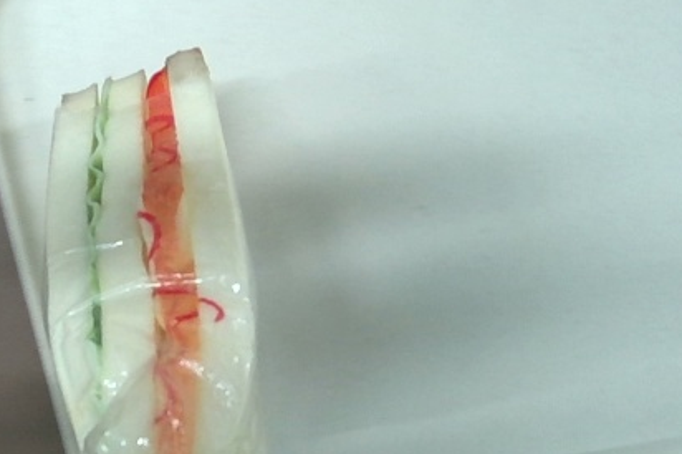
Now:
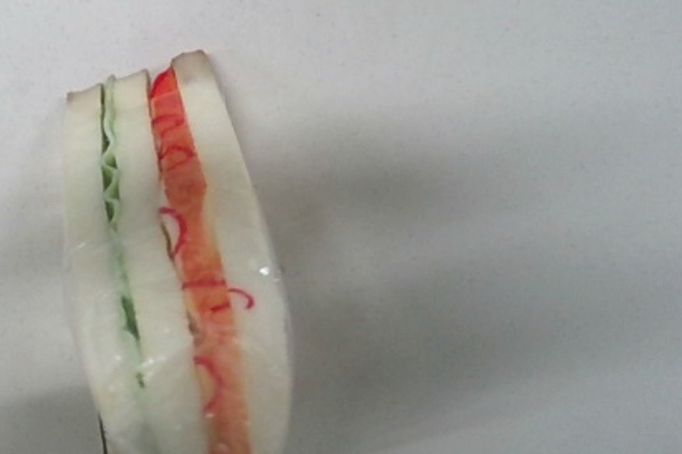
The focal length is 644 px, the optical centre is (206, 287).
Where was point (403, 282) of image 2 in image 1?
[520, 224]
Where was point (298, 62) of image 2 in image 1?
[455, 30]
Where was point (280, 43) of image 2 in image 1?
[442, 13]
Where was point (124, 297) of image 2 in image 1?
moved
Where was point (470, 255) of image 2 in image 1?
[579, 204]
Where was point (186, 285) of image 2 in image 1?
moved
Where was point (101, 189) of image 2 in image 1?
moved
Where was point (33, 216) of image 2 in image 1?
hidden
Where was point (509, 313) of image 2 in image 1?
[605, 256]
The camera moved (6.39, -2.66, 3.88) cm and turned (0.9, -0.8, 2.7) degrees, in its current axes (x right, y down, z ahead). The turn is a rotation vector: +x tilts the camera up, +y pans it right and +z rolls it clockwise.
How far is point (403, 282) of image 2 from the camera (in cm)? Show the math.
Same point in image 1: (520, 224)
Lens distortion: small
With the camera's turn undone = (520, 224) rotated by (-0.9, 0.8, -2.7) degrees = (528, 219)
Parallax in x = 528 − 403 = 125 px
Pixels from centre = 528 − 206 = 322 px
Depth = (focal length × move right − pixels from centre × move ahead) ÷ parallax = (644 × 6.39 − 322 × 3.88) ÷ 125 = (4115.16 − 1249.36) ÷ 125 = 2865.8 ÷ 125 = 22.9 cm
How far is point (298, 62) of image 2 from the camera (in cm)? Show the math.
Same point in image 1: (455, 30)
Lens distortion: small
With the camera's turn undone = (455, 30) rotated by (-0.9, 0.8, -2.7) degrees = (452, 29)
Parallax in x = 452 − 298 = 154 px
Pixels from centre = 452 − 206 = 246 px
Depth = (focal length × move right − pixels from centre × move ahead) ÷ parallax = (644 × 6.39 − 246 × 3.88) ÷ 154 = (4115.16 − 954.48) ÷ 154 = 3160.68 ÷ 154 = 20.5 cm
